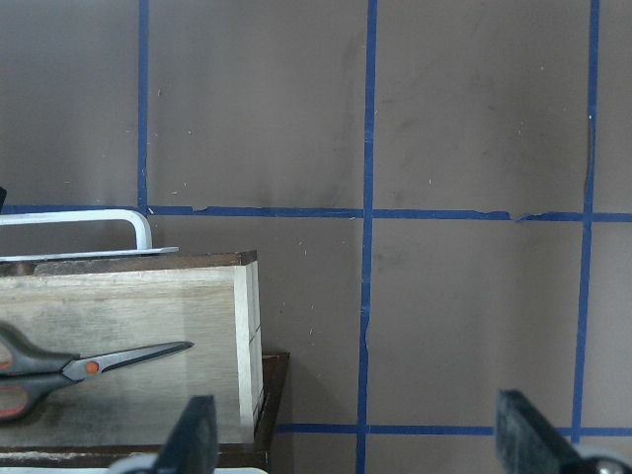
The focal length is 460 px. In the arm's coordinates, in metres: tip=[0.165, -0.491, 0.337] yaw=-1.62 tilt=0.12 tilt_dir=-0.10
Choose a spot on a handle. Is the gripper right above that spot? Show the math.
Handle: at (21, 392)
Where the gripper would land: (330, 294)
Offset right in the picture ≈ -0.259 m
Offset up in the picture ≈ -0.062 m
Picture right, in the arm's axes = (cos(yaw), sin(yaw)) = (cos(-1.62), sin(-1.62)) = (-0.049, -0.999)
Picture up, in the arm's axes = (-sin(yaw), cos(yaw)) = (0.999, -0.049)
Move = offset right · picture right + offset up · picture up = -0.259 · (-0.049, -0.999) + (-0.062) · (0.999, -0.049) = (-0.049, 0.262) m
Goal = tip + move = (0.165, -0.491) + (-0.049, 0.262) = (0.116, -0.229) m
Length of the move = √((-0.049)² + 0.262²) = 0.267 m
Lined up (within 0.02 m)? 0.267 ≥ 0.02, so no
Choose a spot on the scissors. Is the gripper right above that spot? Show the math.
Scissors: at (34, 372)
Where the gripper would land: (330, 294)
Offset right in the picture ≈ -0.249 m
Offset up in the picture ≈ -0.045 m
Picture right, in the arm's axes = (cos(yaw), sin(yaw)) = (cos(-1.62), sin(-1.62)) = (-0.049, -0.999)
Picture up, in the arm's axes = (-sin(yaw), cos(yaw)) = (0.999, -0.049)
Move = offset right · picture right + offset up · picture up = -0.249 · (-0.049, -0.999) + (-0.045) · (0.999, -0.049) = (-0.033, 0.251) m
Goal = tip + move = (0.165, -0.491) + (-0.033, 0.251) = (0.132, -0.240) m
Length of the move = √((-0.033)² + 0.251²) = 0.253 m
Lined up (within 0.02 m)? 0.253 ≥ 0.02, so no
